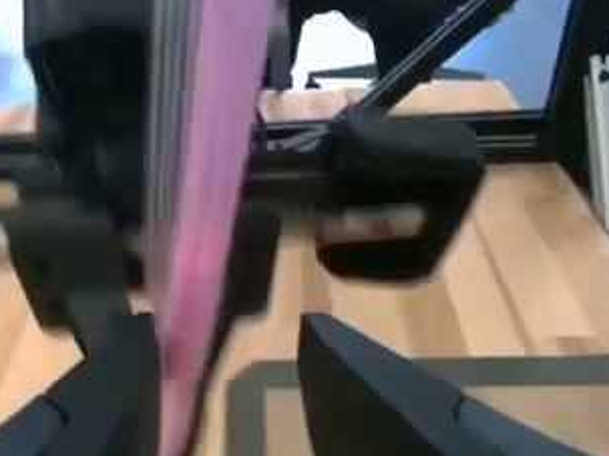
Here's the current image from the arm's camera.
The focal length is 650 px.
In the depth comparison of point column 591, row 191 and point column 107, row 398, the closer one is point column 107, row 398.
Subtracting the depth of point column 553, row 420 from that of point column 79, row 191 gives -262 millimeters.
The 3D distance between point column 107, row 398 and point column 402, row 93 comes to 591 millimeters.
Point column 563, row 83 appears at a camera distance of 649 millimeters.
